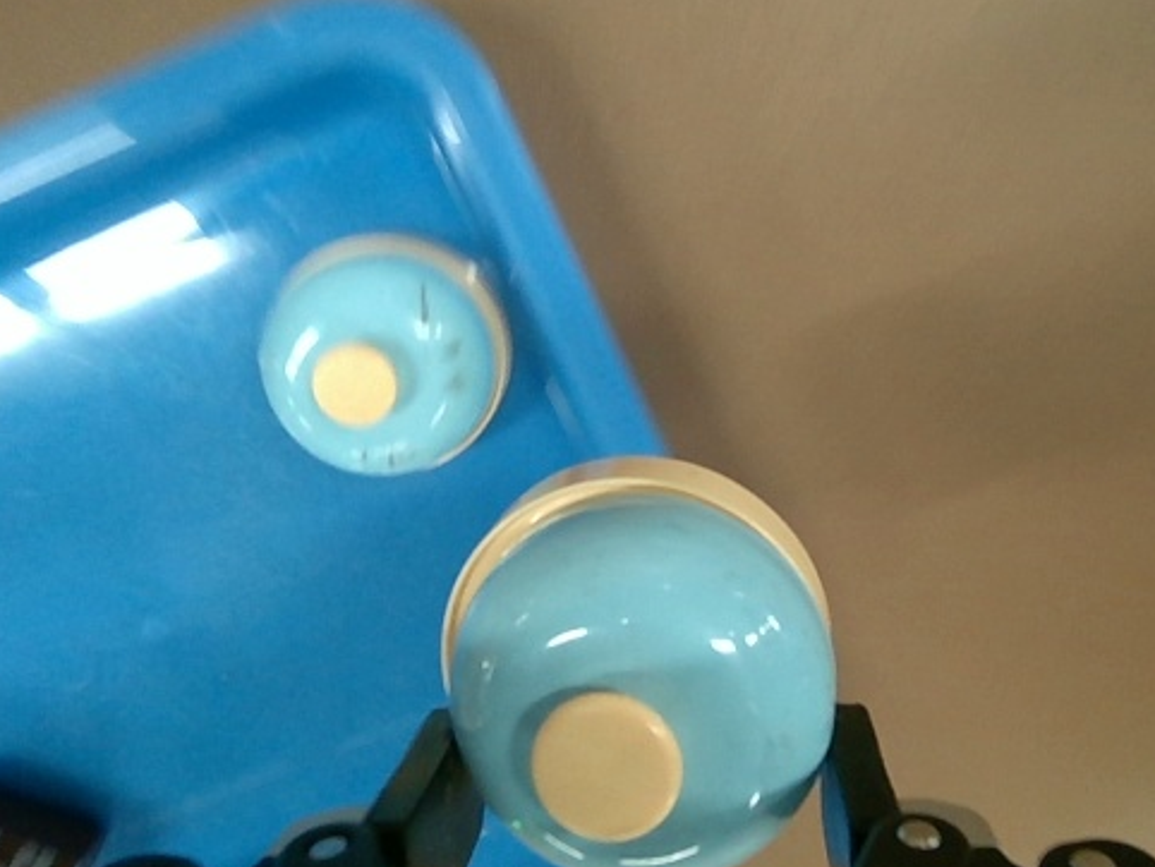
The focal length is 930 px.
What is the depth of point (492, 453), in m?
0.268
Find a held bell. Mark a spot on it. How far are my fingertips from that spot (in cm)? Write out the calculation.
Where the fingertips would meet: pixel (646, 746), depth ~ 16.4 cm
Held bell: pixel (641, 705), depth ~ 11.7 cm
Forward = object depth - fingertip depth = 11.7 - 16.4 = -4.7 cm
Right of the fingertips ~ 0.2 cm
Down from the fingertips ~ -2.2 cm
Distance = sqrt(forward**2 + right**2 + down**2) = sqrt((-4.7)**2 + 0.2**2 + (-2.2)**2) = 5.2 cm
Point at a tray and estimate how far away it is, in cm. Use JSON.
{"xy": [154, 645], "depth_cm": 27.6}
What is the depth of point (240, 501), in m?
0.266
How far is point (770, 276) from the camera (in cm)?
26.4
